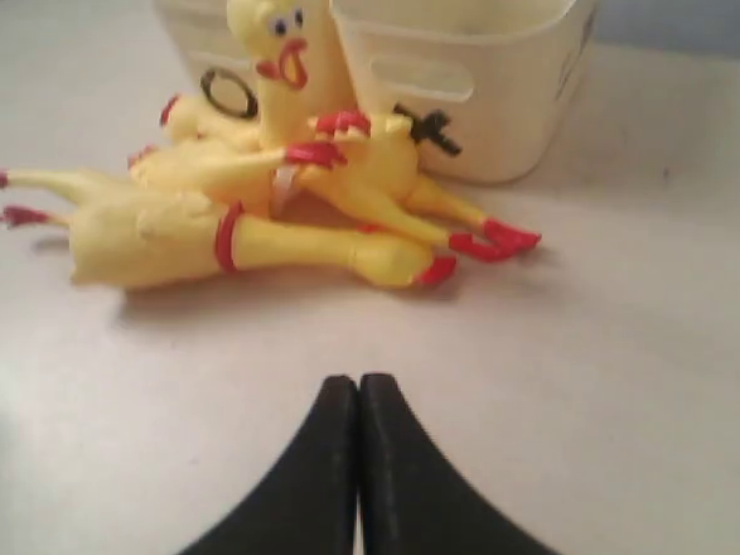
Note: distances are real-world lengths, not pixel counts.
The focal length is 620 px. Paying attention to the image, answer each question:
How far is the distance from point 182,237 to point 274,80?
0.136 m

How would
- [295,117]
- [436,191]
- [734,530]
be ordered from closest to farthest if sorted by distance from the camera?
1. [734,530]
2. [295,117]
3. [436,191]

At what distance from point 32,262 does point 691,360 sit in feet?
1.657

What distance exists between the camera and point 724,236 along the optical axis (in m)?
0.447

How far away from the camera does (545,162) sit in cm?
52.4

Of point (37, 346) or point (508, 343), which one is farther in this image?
point (37, 346)

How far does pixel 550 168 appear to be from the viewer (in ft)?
1.699

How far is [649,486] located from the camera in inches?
13.60

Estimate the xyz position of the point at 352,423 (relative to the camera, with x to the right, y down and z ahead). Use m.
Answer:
(-0.003, 0.022, 0.096)

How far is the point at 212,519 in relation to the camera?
1.193 feet

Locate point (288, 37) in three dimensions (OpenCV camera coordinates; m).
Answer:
(-0.041, -0.120, 0.307)

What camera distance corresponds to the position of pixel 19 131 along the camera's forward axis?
2.192 feet

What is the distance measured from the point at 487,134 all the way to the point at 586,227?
0.102 meters

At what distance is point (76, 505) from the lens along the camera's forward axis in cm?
38.0

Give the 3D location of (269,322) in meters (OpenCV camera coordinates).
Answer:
(-0.073, 0.032, 0.451)

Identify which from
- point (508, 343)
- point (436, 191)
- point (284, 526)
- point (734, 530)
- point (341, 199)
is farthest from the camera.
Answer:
point (436, 191)

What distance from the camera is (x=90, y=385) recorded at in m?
0.435

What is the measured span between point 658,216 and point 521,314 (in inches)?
5.47

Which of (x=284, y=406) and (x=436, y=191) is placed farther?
(x=436, y=191)

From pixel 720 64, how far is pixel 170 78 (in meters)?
0.565

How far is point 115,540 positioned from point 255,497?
0.339 m

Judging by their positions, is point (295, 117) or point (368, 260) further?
point (368, 260)

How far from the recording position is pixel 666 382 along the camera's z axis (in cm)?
38.1
